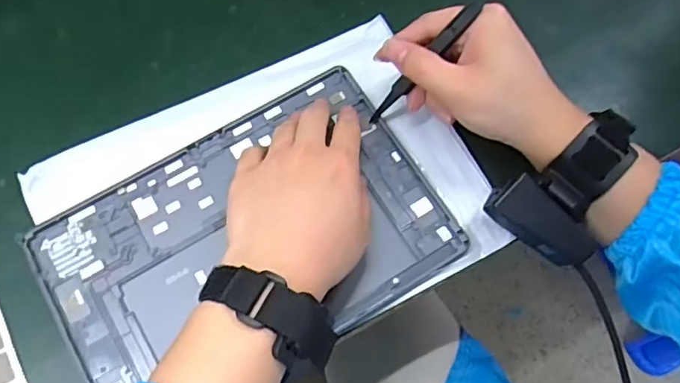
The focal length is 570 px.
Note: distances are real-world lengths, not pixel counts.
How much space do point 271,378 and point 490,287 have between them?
0.931 m

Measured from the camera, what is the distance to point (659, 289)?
0.367 m

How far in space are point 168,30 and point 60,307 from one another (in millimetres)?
223

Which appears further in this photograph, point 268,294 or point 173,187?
point 173,187

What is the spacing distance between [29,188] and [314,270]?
0.740 ft

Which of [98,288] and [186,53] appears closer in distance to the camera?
[98,288]

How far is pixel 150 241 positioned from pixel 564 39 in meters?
0.350

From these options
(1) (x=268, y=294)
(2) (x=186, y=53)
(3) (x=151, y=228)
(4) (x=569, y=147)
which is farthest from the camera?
(2) (x=186, y=53)

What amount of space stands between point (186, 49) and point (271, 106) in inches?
3.43

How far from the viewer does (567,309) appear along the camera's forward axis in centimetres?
110.7

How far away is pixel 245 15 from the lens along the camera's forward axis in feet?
1.510

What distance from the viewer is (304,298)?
0.283m

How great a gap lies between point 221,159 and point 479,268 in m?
0.848

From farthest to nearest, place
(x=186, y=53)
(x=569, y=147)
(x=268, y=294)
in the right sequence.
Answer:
(x=186, y=53), (x=569, y=147), (x=268, y=294)

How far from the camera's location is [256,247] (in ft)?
0.965

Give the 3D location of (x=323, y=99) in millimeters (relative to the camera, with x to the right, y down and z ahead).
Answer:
(-12, -68, 422)

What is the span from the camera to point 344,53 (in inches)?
17.34

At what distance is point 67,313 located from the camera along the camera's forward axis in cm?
37.1

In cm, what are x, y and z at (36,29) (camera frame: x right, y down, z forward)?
(-23.7, -12.6, 44.8)

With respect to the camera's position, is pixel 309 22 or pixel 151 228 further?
pixel 309 22

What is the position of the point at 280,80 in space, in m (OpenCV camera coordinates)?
(-0.044, -0.083, 0.430)

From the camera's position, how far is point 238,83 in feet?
1.400

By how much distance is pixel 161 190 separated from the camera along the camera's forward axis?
40.3 centimetres
